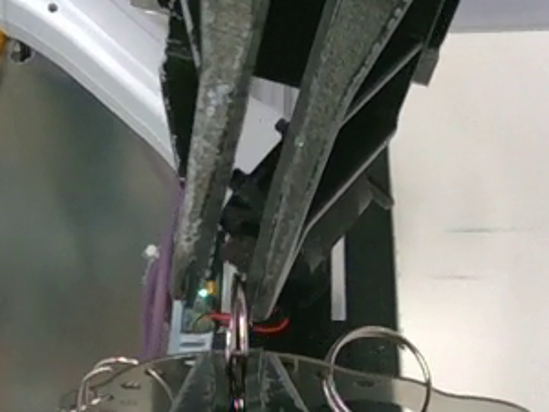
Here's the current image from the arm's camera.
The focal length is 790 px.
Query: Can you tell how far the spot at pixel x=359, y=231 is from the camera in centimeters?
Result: I'd estimate 61.3 cm.
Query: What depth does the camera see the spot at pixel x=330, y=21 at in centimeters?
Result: About 15.1 cm.
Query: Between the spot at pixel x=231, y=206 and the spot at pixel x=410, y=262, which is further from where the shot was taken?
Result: The farther one is the spot at pixel x=410, y=262.
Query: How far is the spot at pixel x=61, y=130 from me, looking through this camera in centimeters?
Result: I'd estimate 69.0 cm.
